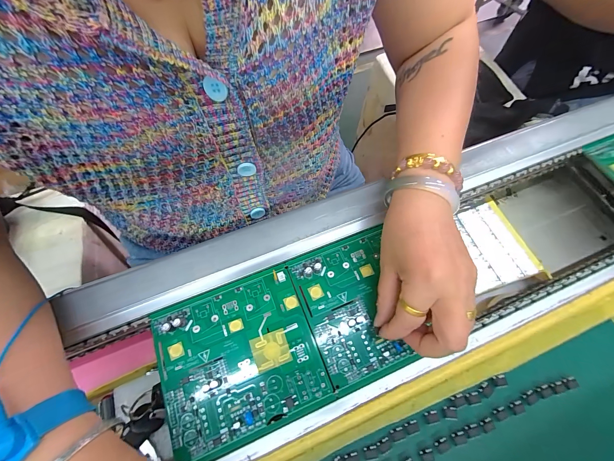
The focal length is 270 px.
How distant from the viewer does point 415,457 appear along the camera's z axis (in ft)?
0.638

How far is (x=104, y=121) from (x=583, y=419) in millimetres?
430

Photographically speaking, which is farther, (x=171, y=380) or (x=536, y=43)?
(x=536, y=43)

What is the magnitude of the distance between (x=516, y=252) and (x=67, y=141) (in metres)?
0.496

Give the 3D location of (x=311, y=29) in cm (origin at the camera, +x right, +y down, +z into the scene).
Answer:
(0.3, -13.5, 18.1)

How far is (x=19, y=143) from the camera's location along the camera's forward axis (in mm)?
170

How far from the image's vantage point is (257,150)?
0.761 feet

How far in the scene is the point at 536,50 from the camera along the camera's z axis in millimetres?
668

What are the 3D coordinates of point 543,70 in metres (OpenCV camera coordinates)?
(0.585, -0.394, 0.664)

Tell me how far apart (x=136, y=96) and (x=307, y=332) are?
8.56 inches

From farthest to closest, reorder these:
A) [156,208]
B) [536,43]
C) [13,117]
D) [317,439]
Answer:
[536,43] → [156,208] → [317,439] → [13,117]

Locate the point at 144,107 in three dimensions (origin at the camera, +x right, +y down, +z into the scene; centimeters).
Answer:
(-10.3, -7.8, 17.0)

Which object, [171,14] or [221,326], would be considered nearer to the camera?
[171,14]

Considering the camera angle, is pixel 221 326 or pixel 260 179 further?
pixel 260 179

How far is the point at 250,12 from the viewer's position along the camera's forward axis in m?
0.163

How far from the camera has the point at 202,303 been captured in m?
0.252

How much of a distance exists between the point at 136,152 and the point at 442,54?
284 mm

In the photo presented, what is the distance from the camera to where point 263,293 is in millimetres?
255

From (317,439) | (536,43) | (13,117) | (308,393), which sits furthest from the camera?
(536,43)

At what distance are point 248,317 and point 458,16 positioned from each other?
0.344 metres

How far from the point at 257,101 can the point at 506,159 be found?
285mm

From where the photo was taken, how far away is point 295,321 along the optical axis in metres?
0.245

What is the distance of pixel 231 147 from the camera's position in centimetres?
22.0
